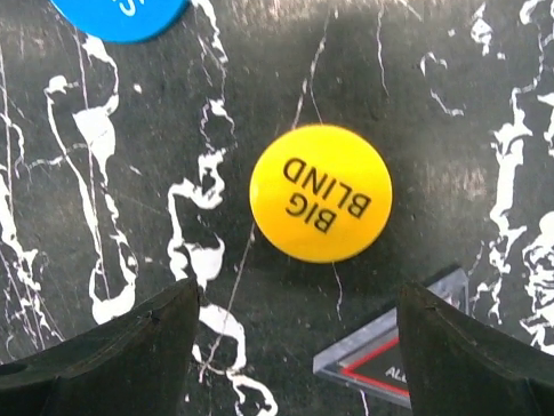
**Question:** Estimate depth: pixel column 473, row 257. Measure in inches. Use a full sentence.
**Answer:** The distance from the camera to pixel column 473, row 257 is 6.5 in.

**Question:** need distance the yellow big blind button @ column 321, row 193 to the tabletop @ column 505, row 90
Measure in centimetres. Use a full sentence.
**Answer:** The segment joining the yellow big blind button @ column 321, row 193 and the tabletop @ column 505, row 90 has a length of 6.9 cm.

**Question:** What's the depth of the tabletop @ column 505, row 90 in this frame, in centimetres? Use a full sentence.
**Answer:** The estimated depth of the tabletop @ column 505, row 90 from the camera is 14.4 cm.

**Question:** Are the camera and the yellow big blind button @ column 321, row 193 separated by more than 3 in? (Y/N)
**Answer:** Y

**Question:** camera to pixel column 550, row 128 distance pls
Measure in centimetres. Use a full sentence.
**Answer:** Pixel column 550, row 128 lies at roughly 14.6 cm from the camera.

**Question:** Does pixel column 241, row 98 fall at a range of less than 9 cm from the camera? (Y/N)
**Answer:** N

